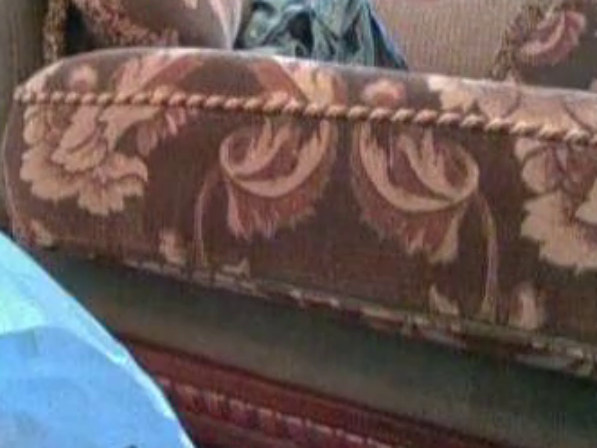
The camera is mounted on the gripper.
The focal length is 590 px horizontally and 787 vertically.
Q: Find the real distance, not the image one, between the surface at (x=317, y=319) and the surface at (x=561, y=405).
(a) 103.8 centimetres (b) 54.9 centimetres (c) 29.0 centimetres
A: c
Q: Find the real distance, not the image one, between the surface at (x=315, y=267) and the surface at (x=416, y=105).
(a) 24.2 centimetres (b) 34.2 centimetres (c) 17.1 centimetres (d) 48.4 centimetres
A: c
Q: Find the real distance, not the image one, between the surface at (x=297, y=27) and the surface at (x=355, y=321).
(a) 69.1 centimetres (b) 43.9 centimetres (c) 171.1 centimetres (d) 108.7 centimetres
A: a
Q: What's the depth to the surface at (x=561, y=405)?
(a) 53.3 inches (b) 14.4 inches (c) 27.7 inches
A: c
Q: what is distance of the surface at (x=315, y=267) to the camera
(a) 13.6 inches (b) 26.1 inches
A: b
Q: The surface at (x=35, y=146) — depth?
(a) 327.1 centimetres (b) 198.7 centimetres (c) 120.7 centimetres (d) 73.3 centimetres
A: d
